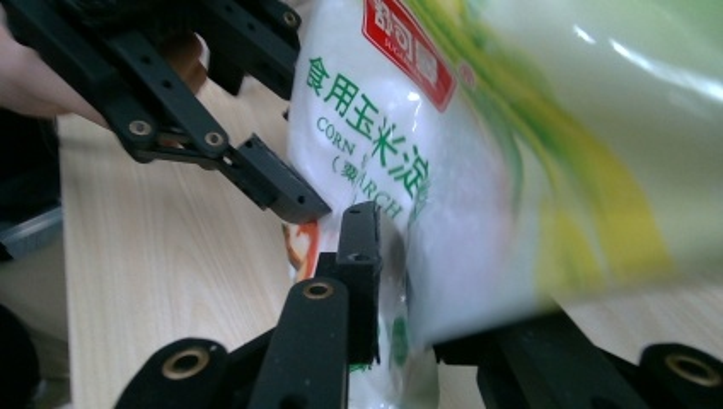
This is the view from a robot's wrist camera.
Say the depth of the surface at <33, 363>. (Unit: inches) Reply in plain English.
The z-distance from the camera to the surface at <33, 363> is 11.9in.
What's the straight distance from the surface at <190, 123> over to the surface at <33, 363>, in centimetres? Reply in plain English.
The surface at <190, 123> and the surface at <33, 363> are 31.7cm apart.
